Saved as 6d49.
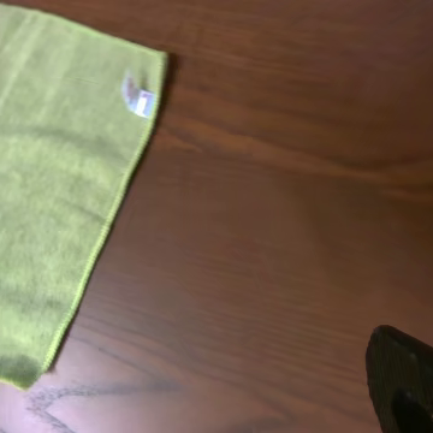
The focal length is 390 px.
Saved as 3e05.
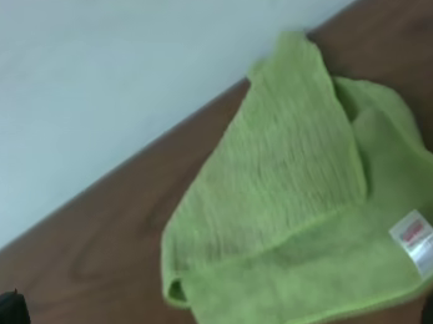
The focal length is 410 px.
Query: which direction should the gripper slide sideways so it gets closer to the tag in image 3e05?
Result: right
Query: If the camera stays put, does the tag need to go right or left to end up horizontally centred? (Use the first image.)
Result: right
